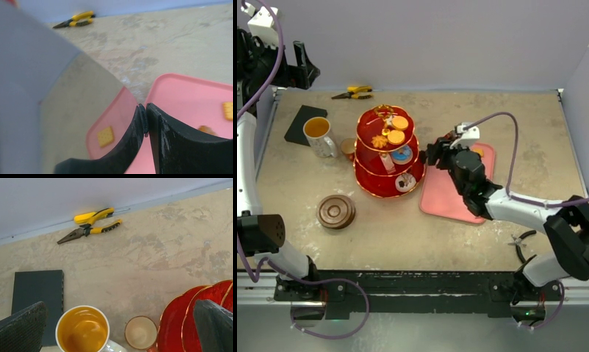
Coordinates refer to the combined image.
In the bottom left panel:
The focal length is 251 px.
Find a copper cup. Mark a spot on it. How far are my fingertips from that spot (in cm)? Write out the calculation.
Where the fingertips would meet: at (124, 306), depth ≈ 14.8 cm
Copper cup: at (141, 332), depth ≈ 53.1 cm
Ahead = object depth - fingertip depth = 53.1 - 14.8 = 38.3 cm
Right of the fingertips ≈ 1.5 cm
Down from the fingertips ≈ 12.1 cm
Straight-line distance = √(ahead² + right² + down²) = √(38.3² + 1.5² + 12.1²) = 40.2 cm
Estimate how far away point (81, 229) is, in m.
0.60
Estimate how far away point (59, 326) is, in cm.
40.7
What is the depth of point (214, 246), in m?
0.63
